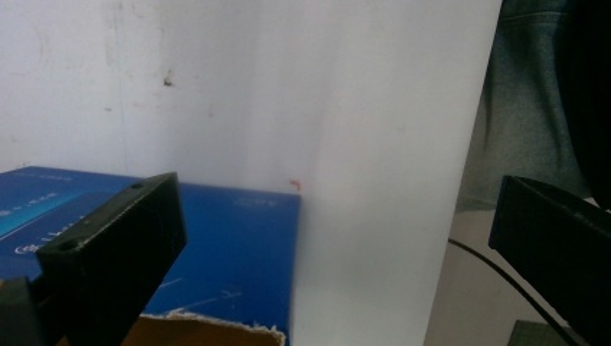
3D dist the surface at (215, 323) to the carton at (231, 260):
4.6 centimetres
which farther the carton at (231, 260) or the surface at (110, 105):
the surface at (110, 105)
camera-to-surface at (69, 175) distance:
26.2 centimetres
the surface at (330, 250)–the surface at (110, 105) distance:
23.1 centimetres
the surface at (215, 323) distance to camera:
12.6 centimetres
estimated depth of the surface at (297, 95):
25.8 centimetres
proximity winner the surface at (330, 250) vs the surface at (575, 293):
the surface at (575, 293)
